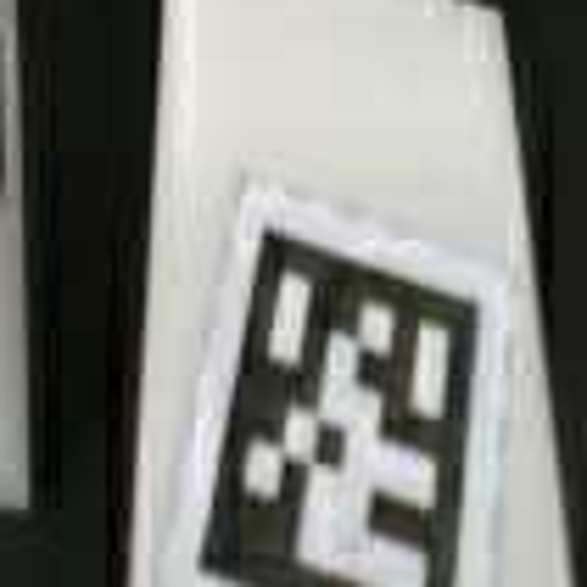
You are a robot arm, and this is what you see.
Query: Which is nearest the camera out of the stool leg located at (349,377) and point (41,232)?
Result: The stool leg located at (349,377) sits closer.
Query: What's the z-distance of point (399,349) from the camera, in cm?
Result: Estimated at 7.5 centimeters.
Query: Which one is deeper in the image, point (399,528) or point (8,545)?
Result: Point (8,545) is deeper.
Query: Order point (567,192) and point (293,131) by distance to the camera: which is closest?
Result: Point (293,131) is the nearer one.
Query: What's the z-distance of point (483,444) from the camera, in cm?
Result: Close to 7.2 centimeters.
